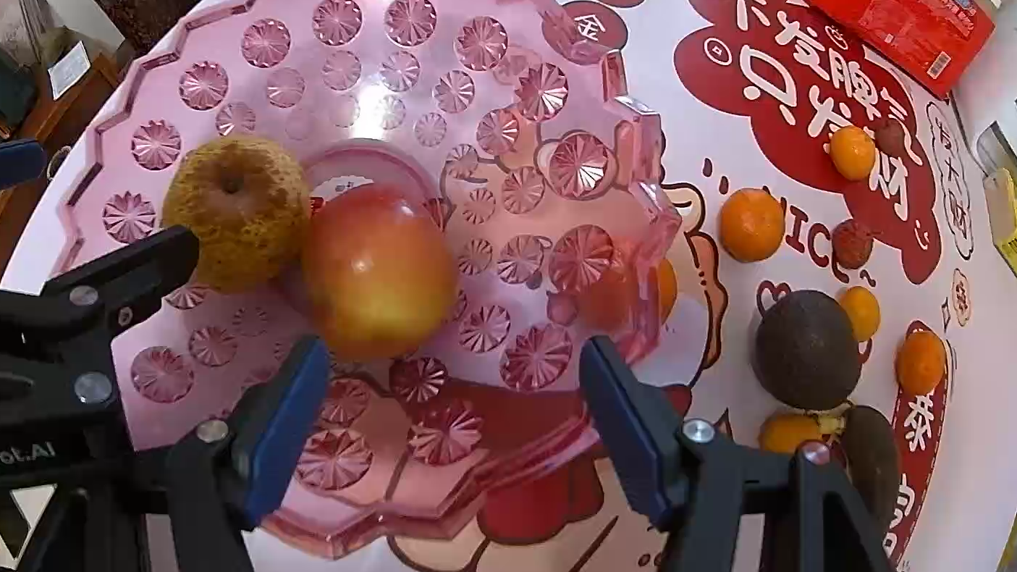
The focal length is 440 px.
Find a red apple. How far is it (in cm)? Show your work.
Pixel: (377, 270)
Edge pixels: (338, 196), (414, 349)
Apparent span = √((414 - 338)² + (349 - 196)²) = 171 px
True span ≈ 6.6 cm
Distance from the camera = focal length · true span / apparent span = 440 · 6.6 / 171 = 17.0 cm
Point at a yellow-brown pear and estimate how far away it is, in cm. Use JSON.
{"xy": [239, 219], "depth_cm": 15.9}
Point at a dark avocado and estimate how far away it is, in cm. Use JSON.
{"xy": [805, 350], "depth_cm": 15.0}
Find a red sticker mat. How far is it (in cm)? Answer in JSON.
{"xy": [815, 74], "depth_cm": 28.2}
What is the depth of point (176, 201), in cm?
15.5
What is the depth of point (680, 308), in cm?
20.8
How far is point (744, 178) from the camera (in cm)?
23.9
